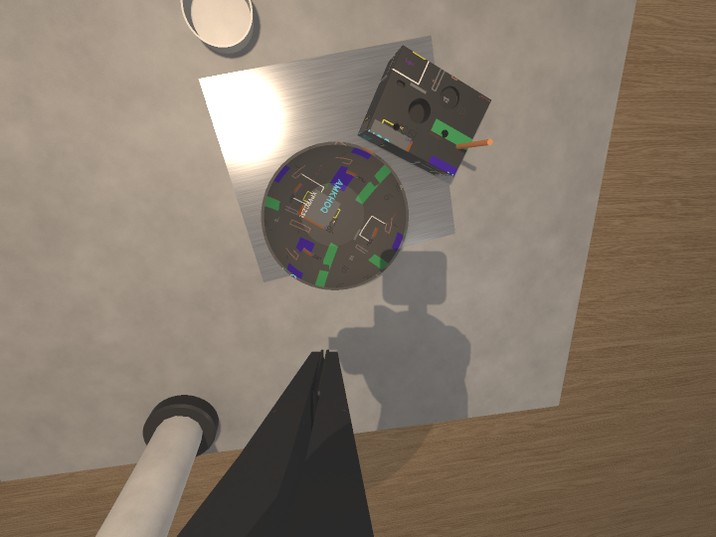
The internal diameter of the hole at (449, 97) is 2.2 centimeters.
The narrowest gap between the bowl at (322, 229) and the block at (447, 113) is 1.5 centimeters.
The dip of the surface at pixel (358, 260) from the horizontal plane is 47°.
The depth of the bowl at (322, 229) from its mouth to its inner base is 4.6 centimeters.
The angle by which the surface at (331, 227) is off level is 0°.
